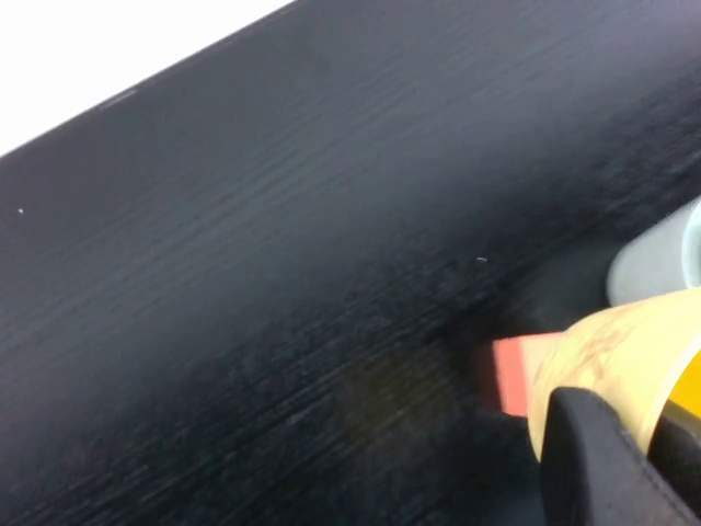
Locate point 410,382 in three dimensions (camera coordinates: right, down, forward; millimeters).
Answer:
(30, 60, 348)

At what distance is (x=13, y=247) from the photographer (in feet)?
1.122

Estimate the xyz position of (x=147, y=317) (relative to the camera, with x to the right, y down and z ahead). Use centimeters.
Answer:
(-10.5, 2.5, 34.2)

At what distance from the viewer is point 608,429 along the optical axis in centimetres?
9.7

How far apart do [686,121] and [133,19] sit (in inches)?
12.56

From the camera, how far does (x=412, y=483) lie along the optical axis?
0.337 m

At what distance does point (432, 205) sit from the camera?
373 millimetres

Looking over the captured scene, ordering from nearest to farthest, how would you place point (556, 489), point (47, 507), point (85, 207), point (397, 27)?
point (556, 489) < point (47, 507) < point (85, 207) < point (397, 27)

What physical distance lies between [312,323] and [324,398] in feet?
0.128

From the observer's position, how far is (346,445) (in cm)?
33.8

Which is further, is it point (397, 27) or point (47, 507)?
point (397, 27)

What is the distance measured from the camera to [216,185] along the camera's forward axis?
1.184ft

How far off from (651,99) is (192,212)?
0.278m

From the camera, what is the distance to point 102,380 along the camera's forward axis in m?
0.333

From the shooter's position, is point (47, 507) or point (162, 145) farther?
point (162, 145)

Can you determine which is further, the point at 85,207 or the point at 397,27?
the point at 397,27

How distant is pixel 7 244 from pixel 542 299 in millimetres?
283

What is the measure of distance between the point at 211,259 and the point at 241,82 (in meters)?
0.103

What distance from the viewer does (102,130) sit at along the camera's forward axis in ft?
1.181

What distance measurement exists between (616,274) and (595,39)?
0.498ft

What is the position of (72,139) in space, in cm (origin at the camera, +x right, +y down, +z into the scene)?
(-14.9, -6.9, 35.7)

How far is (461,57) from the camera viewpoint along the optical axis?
39.4cm

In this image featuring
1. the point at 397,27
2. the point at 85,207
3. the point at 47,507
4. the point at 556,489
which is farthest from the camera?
the point at 397,27
